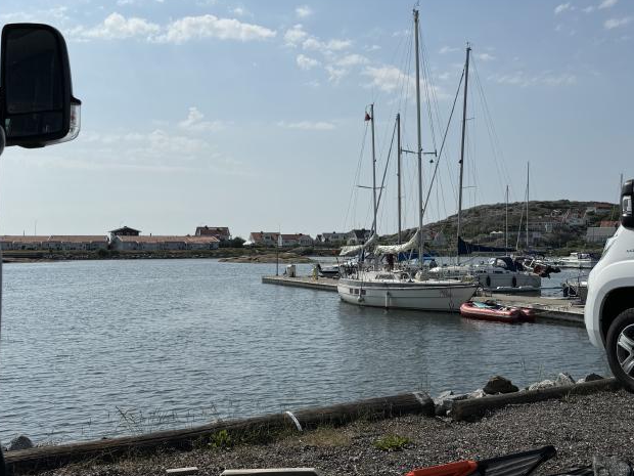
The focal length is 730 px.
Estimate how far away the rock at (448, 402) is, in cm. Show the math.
Endpoints: (436, 414), (465, 392)
Real size: about 38.2 cm
Size in the image = sqrt((465 - 436)^2 + (414 - 392)^2) = 36 px
Depth = focal length * real size / size in the image = 730 * 38.2 / 36 = 774.6 cm
